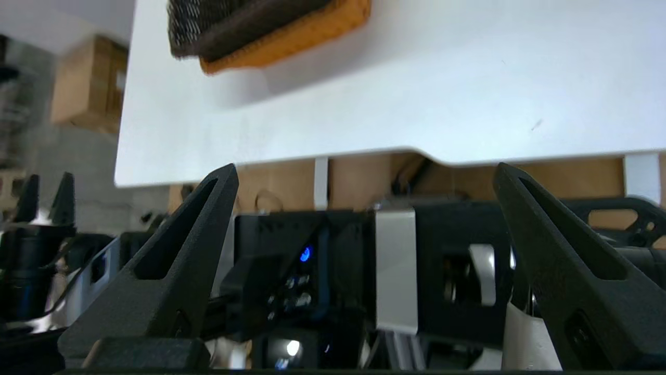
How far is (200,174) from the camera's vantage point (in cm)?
65.6

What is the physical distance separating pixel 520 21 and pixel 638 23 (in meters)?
0.101

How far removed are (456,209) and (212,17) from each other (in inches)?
19.30

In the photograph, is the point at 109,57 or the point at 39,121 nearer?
the point at 109,57

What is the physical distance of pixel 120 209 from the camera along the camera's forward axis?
1.939 metres

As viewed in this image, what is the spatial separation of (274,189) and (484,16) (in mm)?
1089

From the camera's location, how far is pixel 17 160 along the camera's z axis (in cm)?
296.8

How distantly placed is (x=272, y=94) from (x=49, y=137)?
296.6 centimetres

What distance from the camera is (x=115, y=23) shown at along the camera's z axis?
52.81 inches

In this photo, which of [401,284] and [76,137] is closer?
[401,284]

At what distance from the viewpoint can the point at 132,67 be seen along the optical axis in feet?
2.844

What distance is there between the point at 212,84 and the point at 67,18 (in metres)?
1.146

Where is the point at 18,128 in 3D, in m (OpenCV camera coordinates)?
(-2.838, -0.543, 3.013)

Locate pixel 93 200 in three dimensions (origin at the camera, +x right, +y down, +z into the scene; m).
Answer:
(-1.526, 0.074, 2.120)

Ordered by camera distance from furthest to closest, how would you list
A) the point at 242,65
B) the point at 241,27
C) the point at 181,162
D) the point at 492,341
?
1. the point at 181,162
2. the point at 242,65
3. the point at 241,27
4. the point at 492,341

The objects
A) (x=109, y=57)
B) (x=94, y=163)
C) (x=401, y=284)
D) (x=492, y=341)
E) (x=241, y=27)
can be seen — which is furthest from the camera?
(x=94, y=163)

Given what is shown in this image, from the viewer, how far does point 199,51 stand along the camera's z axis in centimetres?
50.3

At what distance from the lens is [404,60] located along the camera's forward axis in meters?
0.442

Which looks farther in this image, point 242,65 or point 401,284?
point 242,65

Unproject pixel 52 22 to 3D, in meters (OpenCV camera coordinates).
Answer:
(-1.133, -0.670, 1.346)

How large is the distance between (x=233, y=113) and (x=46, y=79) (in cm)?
319.4

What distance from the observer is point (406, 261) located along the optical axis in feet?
1.242

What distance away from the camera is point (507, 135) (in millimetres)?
363
